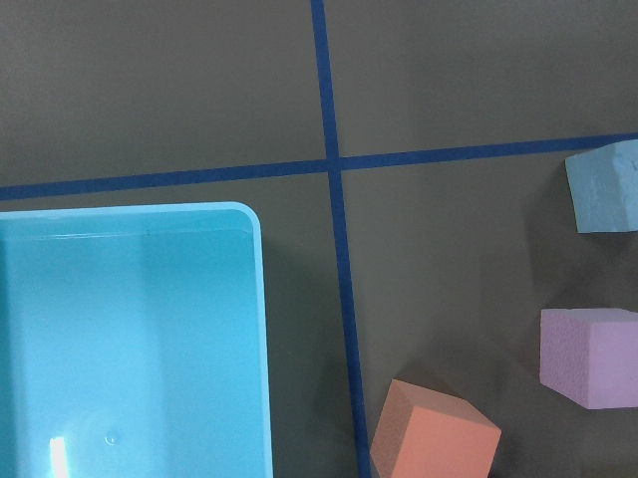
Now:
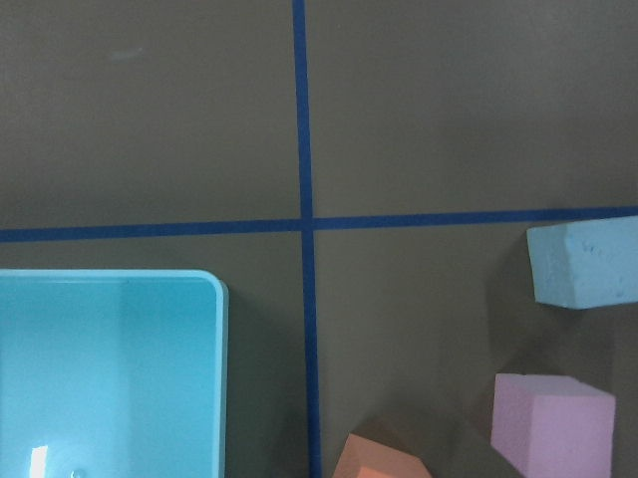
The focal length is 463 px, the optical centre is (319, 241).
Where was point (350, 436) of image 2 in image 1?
[393, 382]
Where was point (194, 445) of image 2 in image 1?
[231, 401]
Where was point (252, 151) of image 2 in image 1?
[272, 89]
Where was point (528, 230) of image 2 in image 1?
[567, 159]
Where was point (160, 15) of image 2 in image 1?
out of view
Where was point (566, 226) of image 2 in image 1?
[614, 146]
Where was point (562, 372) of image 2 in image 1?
[610, 305]
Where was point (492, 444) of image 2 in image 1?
[542, 381]
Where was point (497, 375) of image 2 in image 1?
[543, 311]
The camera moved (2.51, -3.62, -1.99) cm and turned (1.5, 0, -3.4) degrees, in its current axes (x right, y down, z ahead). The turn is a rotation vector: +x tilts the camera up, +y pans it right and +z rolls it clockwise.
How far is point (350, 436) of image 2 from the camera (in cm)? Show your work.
Same point in image 1: (393, 382)
Lens distortion: small
With the camera's turn undone = (393, 382) rotated by (-1.5, 0, 3.4) degrees = (385, 400)
Shift in y = 400 - 436 = -36 px
Pixels from centre = 400 - 241 = 159 px
Depth = (focal length * move down - pixels from centre * move ahead) / shift = (463 * (-3.62) - 159 * (-1.99)) / (-36) = (-1676.06 - (-316.41)) / (-36) = -1359.65 / (-36) = 37.8 cm
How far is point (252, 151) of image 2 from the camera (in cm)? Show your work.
Same point in image 1: (272, 89)
Lens distortion: small
With the camera's turn undone = (272, 89) rotated by (-1.5, 0, 3.4) degrees = (281, 100)
Shift in y = 100 - 151 = -51 px
Pixels from centre = 100 - 241 = -141 px
Depth = (focal length * move down - pixels from centre * move ahead) / shift = (463 * (-3.62) - (-141) * (-1.99)) / (-51) = (-1676.06 - 280.59) / (-51) = -1956.65 / (-51) = 38.4 cm
